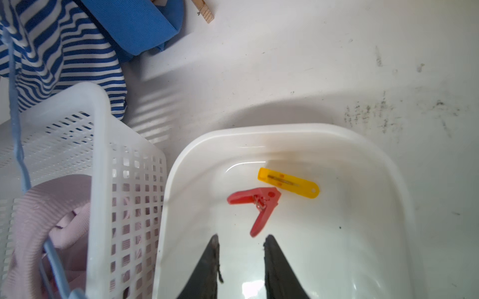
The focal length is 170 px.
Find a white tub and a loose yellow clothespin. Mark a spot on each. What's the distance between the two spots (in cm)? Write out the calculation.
White tub: at (181, 166), depth ≈ 14.1 cm
Loose yellow clothespin: at (287, 182), depth ≈ 16.1 cm
Offset in the image plane ≈ 9.6 cm
Depth offset = 16.1 − 14.1 = 2.0 cm
Straight-line distance = √(offset in the image plane² + depth offset²) = √(9.6² + 2.0²) = 9.8 cm
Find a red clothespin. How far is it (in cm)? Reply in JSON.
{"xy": [259, 199], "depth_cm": 17.0}
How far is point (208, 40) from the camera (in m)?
0.240
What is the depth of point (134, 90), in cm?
27.5
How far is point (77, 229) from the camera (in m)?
0.189
